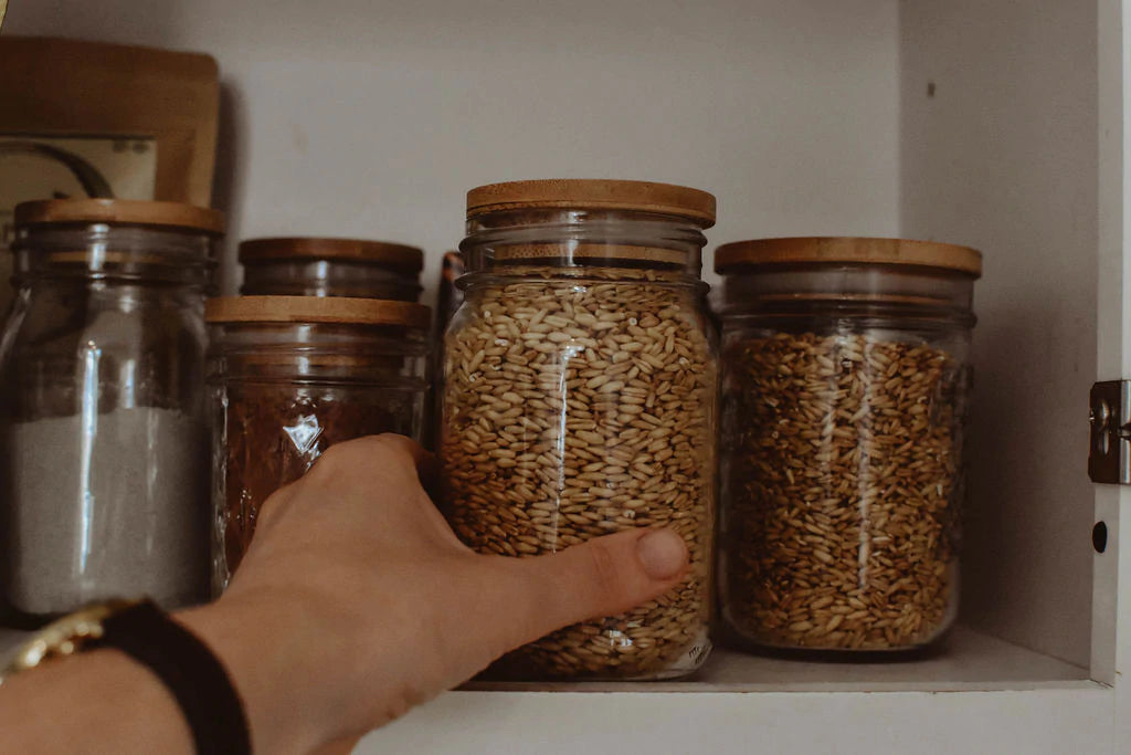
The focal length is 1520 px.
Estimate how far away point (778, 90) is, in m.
0.745
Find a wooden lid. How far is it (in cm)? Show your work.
Location: (846, 252)
Edges: (715, 250), (980, 254)
Size in the image = √((980 − 715)² + (254 − 250)²) = 265 px
Physical size ≈ 10.0 cm
Depth = focal length × physical size ÷ size in the image = 1520 × 10.0 ÷ 265 = 57.4 cm
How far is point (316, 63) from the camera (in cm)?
73.7
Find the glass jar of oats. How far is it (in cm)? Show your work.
Location: (585, 401)
Edges: (569, 180), (606, 675)
Size in the image = √((606 − 569)² + (675 − 180)²) = 496 px
Physical size ≈ 17.0 cm
Depth = focal length × physical size ÷ size in the image = 1520 × 17.0 ÷ 496 = 52.1 cm
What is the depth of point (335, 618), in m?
0.443
